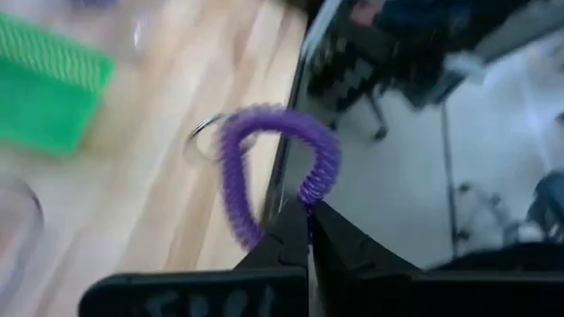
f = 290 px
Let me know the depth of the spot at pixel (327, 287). Around 0.08 m
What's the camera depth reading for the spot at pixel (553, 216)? Around 1.54 m
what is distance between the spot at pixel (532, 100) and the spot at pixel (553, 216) Around 2.50 m
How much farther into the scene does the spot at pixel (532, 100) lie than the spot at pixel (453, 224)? Around 1.39 m
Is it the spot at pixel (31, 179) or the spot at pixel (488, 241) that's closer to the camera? The spot at pixel (31, 179)
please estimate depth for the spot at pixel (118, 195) Around 0.32 m
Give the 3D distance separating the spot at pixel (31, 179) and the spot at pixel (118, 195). Around 0.08 m
